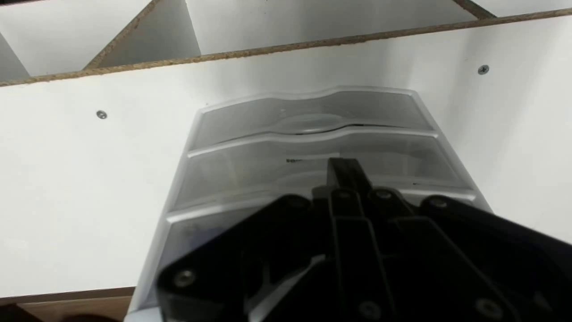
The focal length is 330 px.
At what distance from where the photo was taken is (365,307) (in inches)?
2.66

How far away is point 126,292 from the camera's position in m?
0.594

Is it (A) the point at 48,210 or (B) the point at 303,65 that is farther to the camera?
(A) the point at 48,210

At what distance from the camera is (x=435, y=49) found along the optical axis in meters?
0.234

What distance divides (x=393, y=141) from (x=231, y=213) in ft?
0.360

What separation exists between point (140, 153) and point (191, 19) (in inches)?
11.29

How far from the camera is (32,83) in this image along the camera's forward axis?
24.5cm

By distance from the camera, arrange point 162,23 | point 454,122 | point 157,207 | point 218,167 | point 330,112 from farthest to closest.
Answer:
point 162,23 > point 157,207 > point 454,122 > point 330,112 > point 218,167

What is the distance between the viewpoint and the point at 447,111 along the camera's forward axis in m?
0.266

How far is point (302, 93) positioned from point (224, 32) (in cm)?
30.2

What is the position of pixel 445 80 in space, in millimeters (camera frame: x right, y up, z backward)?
(121, 62, -249)

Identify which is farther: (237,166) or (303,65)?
(303,65)

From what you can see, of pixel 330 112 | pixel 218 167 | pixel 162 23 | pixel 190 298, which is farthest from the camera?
pixel 162 23

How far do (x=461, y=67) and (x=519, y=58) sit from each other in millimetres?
40

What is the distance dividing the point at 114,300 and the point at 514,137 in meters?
0.679

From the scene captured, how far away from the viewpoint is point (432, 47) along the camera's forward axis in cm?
23.3

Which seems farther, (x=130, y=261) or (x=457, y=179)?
(x=130, y=261)

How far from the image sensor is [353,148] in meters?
0.200

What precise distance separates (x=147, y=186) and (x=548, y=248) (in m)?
0.303

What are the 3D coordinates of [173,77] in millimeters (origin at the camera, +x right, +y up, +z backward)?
(-85, 63, -244)

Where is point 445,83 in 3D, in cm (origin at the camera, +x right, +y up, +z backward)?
(12.1, 6.0, -25.0)

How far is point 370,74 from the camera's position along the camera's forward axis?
248mm

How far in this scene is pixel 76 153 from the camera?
28.8 centimetres
